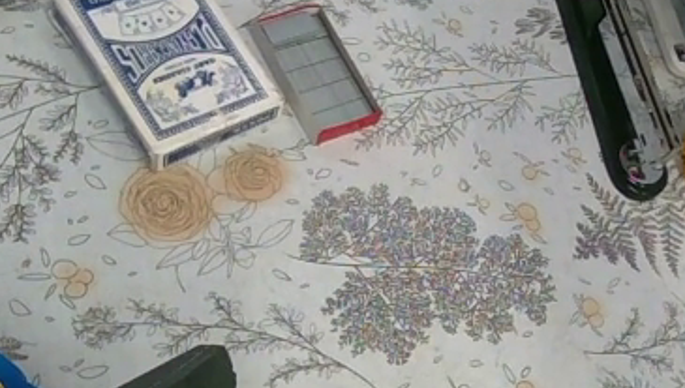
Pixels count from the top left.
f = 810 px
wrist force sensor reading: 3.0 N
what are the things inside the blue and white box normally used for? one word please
games
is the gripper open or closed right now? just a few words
can't tell from this view
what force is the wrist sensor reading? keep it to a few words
3.0 N
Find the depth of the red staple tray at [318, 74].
0.419m
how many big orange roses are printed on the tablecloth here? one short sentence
there are two big orange roses.
